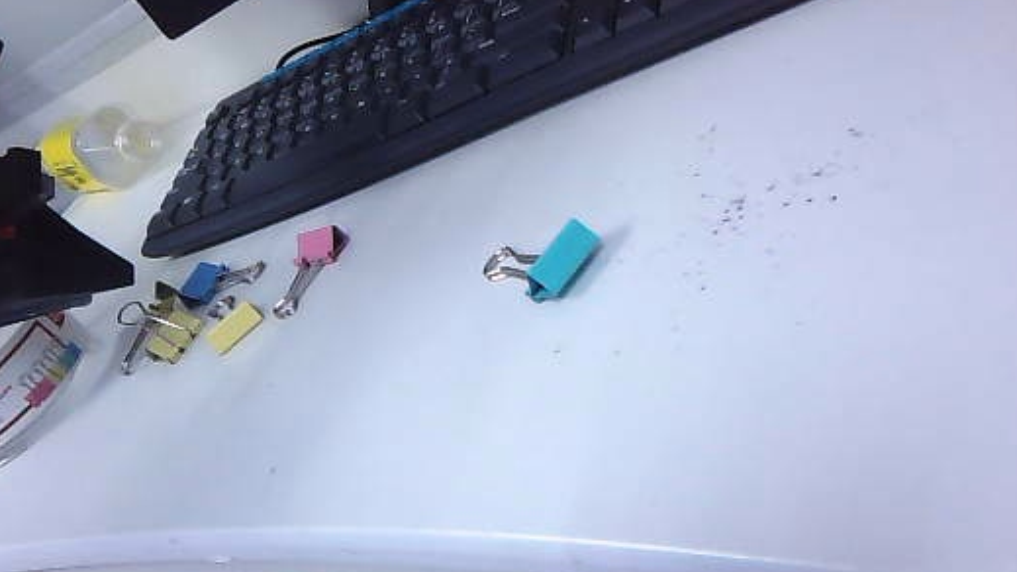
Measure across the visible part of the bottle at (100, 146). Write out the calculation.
Actual size ≈ 6.0 cm
Endpoints: (89, 116), (116, 188)
Size in pixels = √((116 − 89)² + (188 − 116)²) = 77 px
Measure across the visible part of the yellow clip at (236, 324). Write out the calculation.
Actual size ≈ 2.5 cm
Endpoints: (214, 344), (255, 307)
Size in pixels = √((255 − 214)² + (344 − 307)²) = 55 px
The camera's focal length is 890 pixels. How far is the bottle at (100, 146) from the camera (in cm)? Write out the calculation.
Depth = focal length × actual size ÷ size in pixels = 890 × 6.0 ÷ 77 = 69.4 cm
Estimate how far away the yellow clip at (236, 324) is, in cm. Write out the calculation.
Depth = focal length × actual size ÷ size in pixels = 890 × 2.5 ÷ 55 = 40.5 cm
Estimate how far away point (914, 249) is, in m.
0.220
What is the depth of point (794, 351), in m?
0.218
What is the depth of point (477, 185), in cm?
38.0
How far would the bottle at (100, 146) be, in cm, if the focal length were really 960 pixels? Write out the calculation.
Depth = focal length × actual size ÷ size in pixels = 960 × 6.0 ÷ 77 = 74.8 cm
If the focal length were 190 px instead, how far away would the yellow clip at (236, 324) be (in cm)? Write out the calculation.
Depth = focal length × actual size ÷ size in pixels = 190 × 2.5 ÷ 55 = 8.6 cm
